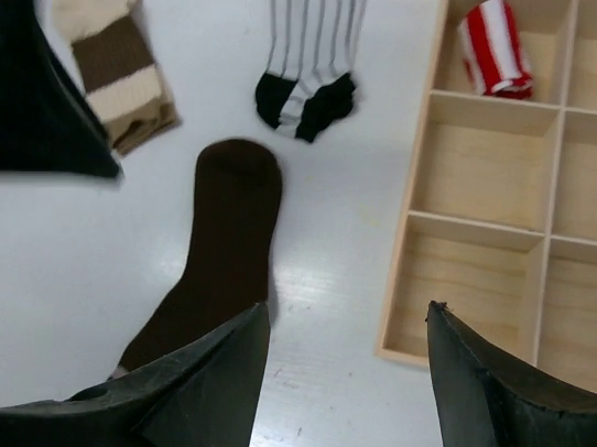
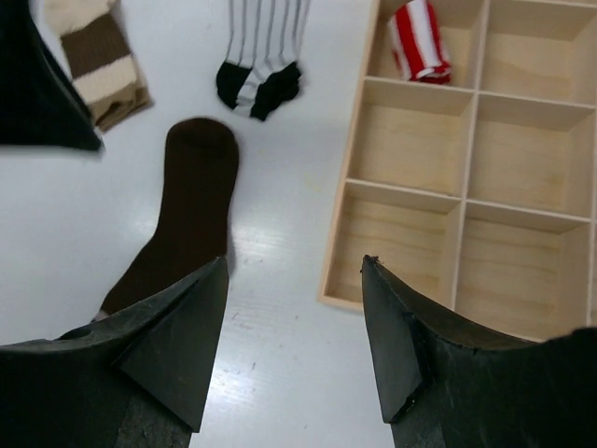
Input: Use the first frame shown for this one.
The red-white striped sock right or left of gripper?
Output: right
